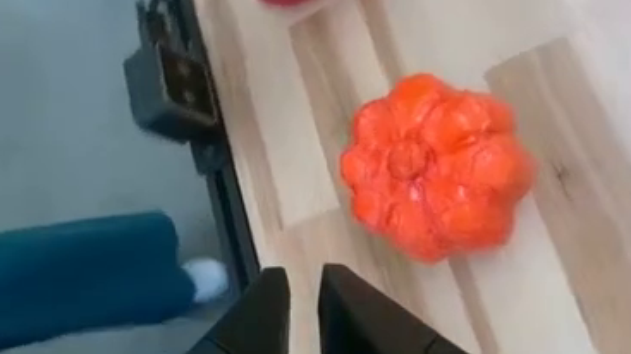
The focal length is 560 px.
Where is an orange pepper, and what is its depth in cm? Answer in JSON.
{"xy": [435, 165], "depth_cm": 21.2}
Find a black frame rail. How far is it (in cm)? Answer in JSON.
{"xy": [214, 145], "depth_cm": 33.5}
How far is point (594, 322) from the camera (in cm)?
22.5
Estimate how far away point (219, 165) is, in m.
0.33
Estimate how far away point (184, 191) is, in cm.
133.2
